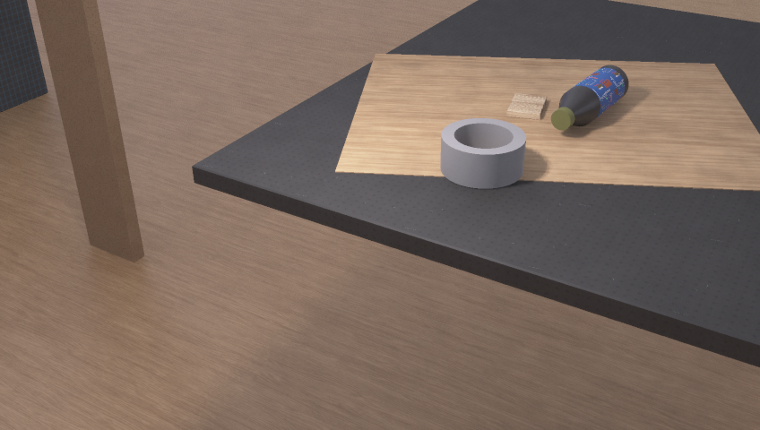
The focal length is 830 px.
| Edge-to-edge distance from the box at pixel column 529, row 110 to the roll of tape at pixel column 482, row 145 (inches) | 4.7 |
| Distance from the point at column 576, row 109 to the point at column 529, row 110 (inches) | 3.5 |
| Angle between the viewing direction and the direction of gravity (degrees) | 59 |
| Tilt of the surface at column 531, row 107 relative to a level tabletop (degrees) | 0 |
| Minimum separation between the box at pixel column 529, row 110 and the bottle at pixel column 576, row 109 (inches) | 1.1 |
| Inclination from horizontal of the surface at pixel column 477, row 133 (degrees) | 90 |
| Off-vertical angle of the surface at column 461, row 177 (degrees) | 0 |
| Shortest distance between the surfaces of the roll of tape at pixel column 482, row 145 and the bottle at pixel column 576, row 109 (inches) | 3.5 |
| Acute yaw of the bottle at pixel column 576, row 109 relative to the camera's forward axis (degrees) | 37 |
